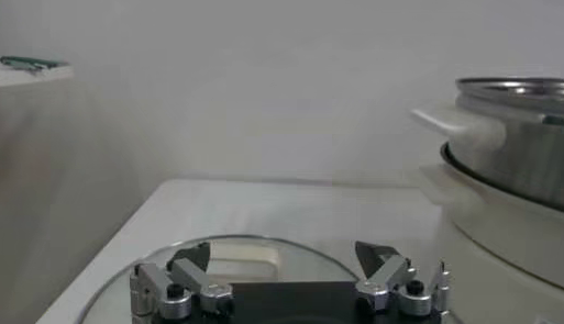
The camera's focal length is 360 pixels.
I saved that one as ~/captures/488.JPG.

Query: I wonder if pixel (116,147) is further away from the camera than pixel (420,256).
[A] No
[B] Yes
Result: B
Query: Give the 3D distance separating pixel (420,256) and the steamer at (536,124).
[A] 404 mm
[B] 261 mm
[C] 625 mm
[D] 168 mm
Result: B
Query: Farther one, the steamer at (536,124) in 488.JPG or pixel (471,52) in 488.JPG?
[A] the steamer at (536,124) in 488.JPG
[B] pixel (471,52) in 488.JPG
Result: B
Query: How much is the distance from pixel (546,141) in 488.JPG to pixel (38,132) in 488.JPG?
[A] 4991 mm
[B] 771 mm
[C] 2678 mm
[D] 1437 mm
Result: B
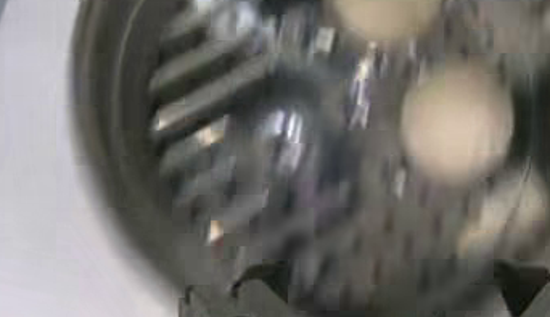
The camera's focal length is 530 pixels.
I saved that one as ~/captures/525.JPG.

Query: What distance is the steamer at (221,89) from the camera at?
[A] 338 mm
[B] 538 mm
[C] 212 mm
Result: A
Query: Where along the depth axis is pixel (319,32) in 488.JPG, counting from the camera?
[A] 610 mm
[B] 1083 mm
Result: A
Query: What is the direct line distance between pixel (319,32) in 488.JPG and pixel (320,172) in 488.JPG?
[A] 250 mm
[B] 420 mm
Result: A
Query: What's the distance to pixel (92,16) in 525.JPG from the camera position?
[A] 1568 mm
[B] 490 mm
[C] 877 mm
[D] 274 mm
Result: D
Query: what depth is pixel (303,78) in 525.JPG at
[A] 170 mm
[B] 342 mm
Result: B
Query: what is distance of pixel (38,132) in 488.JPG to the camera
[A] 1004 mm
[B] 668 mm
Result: B
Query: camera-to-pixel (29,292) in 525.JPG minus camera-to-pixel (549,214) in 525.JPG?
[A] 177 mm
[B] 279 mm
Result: A
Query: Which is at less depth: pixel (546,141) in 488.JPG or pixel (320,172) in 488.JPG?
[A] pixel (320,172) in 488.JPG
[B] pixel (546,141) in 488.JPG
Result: B
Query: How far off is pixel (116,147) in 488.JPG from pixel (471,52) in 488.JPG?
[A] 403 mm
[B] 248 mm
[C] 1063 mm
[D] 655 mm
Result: D
